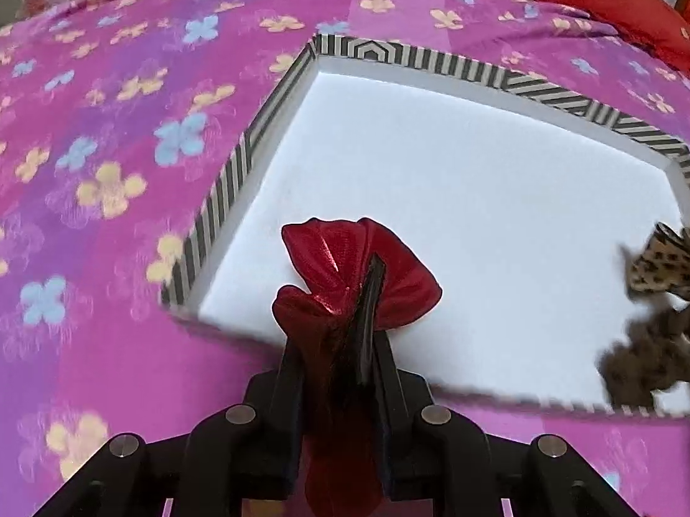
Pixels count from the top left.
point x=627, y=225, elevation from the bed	0.0 centimeters
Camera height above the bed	16.8 centimeters
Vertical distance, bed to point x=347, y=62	1.7 centimeters
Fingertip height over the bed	3.8 centimeters
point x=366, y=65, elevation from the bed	1.6 centimeters
